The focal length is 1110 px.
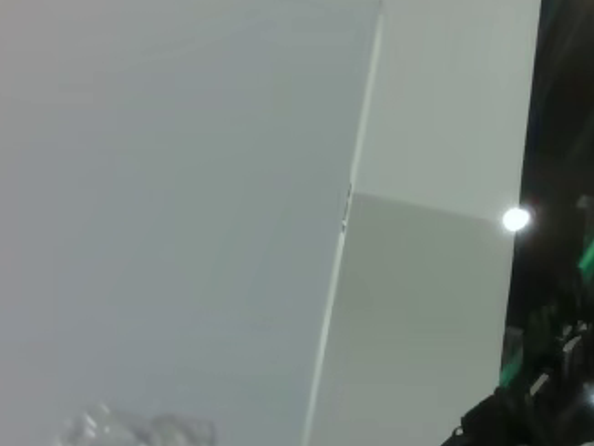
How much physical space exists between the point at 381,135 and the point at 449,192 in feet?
0.546

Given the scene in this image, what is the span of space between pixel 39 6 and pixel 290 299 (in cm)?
33.8

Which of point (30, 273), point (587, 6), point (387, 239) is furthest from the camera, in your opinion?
point (587, 6)

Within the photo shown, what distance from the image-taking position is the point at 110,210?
0.903 m

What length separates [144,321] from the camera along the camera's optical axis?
0.864 meters

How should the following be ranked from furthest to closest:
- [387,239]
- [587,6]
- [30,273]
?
[587,6]
[387,239]
[30,273]

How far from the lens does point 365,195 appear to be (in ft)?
6.561

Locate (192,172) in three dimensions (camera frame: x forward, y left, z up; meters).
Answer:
(0.924, 0.085, 0.041)

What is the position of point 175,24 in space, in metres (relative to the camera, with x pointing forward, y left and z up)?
(0.986, 0.103, 0.171)

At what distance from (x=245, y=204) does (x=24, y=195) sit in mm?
171

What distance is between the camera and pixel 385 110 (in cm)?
208.6

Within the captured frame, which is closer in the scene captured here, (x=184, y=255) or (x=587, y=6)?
(x=184, y=255)

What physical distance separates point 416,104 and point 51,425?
1385 millimetres

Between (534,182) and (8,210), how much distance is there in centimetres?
397.8

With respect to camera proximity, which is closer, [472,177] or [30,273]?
[30,273]

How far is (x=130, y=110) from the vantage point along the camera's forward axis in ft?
3.099

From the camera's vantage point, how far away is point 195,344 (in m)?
0.860

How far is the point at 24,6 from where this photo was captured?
0.982 m

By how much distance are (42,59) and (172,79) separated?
4.17 inches

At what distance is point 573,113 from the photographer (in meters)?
4.426

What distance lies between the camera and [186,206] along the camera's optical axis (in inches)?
35.83

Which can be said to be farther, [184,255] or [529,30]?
[529,30]

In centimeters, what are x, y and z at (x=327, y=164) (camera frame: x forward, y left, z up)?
(93.9, -2.5, 4.9)
